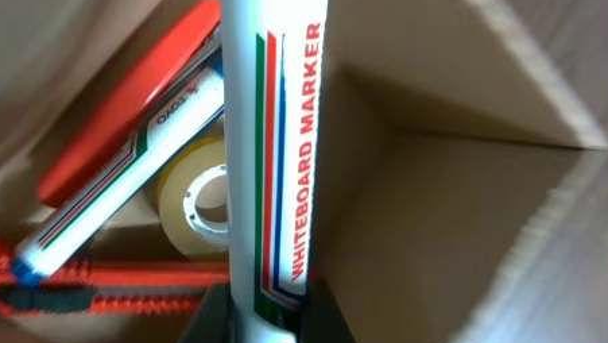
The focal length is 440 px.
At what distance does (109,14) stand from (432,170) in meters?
0.150

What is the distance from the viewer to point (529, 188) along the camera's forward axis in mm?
150

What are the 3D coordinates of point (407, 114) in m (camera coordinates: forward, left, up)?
(0.207, -0.047, 0.027)

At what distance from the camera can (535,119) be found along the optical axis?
146 millimetres

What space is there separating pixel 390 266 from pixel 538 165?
0.062m

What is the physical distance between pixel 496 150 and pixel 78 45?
0.169 meters

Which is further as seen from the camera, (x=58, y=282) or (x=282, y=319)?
(x=58, y=282)

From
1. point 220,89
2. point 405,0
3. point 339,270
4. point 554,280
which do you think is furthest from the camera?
point 554,280

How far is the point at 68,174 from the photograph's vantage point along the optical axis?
15.3 centimetres

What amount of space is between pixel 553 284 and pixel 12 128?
0.314 metres

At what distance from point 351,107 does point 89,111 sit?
0.395ft

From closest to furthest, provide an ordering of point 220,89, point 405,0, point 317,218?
point 405,0 → point 220,89 → point 317,218

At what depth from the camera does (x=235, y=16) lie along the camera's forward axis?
0.201 feet

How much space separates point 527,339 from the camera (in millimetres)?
293

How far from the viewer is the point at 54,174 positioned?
0.153m

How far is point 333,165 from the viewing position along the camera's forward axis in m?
0.219

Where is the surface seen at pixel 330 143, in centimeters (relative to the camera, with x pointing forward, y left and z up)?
(21.6, -1.3, 1.4)

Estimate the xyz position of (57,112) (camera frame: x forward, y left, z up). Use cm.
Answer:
(16.8, 10.1, 2.4)

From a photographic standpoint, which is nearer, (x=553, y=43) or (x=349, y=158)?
(x=349, y=158)

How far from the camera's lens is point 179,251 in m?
0.179

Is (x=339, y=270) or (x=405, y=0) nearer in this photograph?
(x=405, y=0)

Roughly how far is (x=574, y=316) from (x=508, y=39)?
0.253 m

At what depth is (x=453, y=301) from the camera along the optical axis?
0.465 ft
